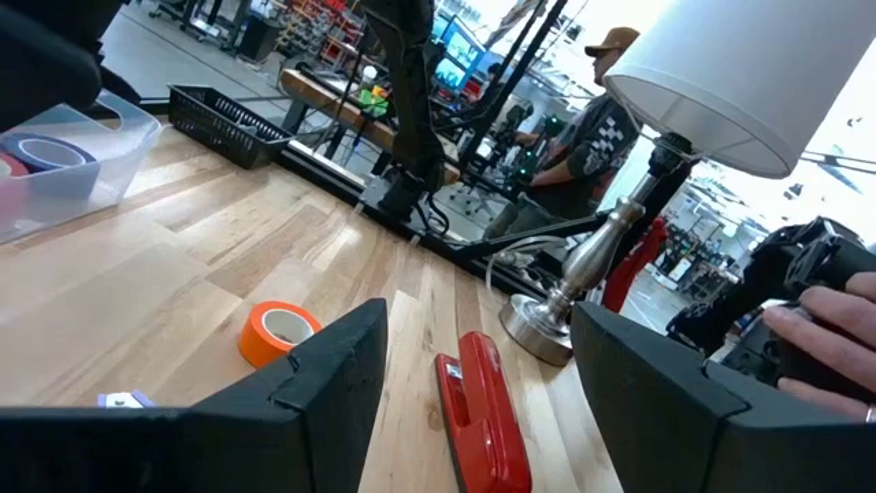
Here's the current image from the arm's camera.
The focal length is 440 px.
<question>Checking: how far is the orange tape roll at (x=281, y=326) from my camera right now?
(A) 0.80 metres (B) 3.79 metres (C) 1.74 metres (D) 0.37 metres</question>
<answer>D</answer>
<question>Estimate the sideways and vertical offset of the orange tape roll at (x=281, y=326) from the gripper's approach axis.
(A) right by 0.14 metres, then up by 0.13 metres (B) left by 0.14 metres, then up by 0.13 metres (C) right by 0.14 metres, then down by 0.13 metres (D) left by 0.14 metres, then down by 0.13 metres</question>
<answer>D</answer>
